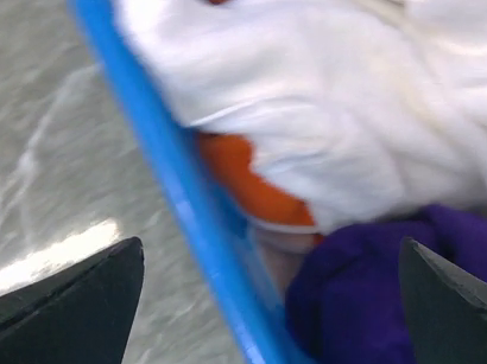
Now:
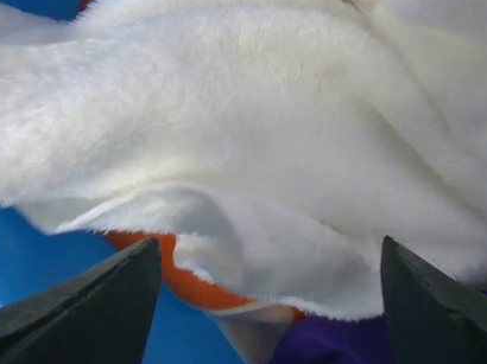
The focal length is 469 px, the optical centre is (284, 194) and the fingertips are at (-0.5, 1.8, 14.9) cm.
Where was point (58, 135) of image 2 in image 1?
[229, 50]
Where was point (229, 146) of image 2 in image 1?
[318, 80]
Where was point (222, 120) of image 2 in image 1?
[317, 63]
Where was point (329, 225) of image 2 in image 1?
[379, 142]
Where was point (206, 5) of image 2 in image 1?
[310, 3]
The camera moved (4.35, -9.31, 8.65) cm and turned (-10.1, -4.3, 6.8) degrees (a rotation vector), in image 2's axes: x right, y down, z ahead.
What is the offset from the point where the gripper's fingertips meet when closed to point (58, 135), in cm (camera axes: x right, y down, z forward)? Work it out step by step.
In image 1: (229, 50)
Lens distortion: small
Without the rotation = (229, 50) rotated by (10.1, 4.3, -6.8) degrees = (239, -39)
Disparity in x = 239 - 58 = 181 px
Pixels from centre = 239 - 284 = -45 px
Depth = (focal length * move right - pixels from centre * move ahead) / disparity = (469 * 4.35 - (-45) * 8.65) / 181 = (2040.15 - (-389.25)) / 181 = 2429.4 / 181 = 13.4 cm
Right of the camera = (x - centre x) * depth / focal length = (58 - 284) * 13.4 / 469 = -6.5 cm
Down from the camera = (y - centre y) * depth / focal length = (135 - 194) * 13.4 / 469 = -1.7 cm
Offset = (right, down, depth) - fingertips = (-6.5, -1.7, 13.4) - (-0.5, 1.8, 14.9) = (-6.0, -3.5, -1.5) cm
Would closing now pinch that exact spot? no
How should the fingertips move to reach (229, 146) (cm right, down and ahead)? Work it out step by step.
In image 1: (318, 80)
Lens distortion: small
Without the rotation = (318, 80) rotated by (10.1, 4.3, -6.8) degrees = (337, -19)
Disparity in y = -19 - 146 = -165 px
Pixels from centre = -19 - 194 = -213 px
Depth = (focal length * move down - pixels from centre * move ahead) / disparity = (469 * (-9.31) - (-213) * 8.65) / (-165) = (-4366.39 - (-1842.45)) / (-165) = -2523.94 / (-165) = 15.3 cm
Right of the camera = (x - centre x) * depth / focal length = (229 - 284) * 15.3 / 469 = -1.8 cm
Down from the camera = (y - centre y) * depth / focal length = (146 - 194) * 15.3 / 469 = -1.6 cm
Offset = (right, down, depth) - fingertips = (-1.8, -1.6, 15.3) - (-0.5, 1.8, 14.9) = (-1.3, -3.4, 0.4) cm
Would closing now pinch that exact spot? no
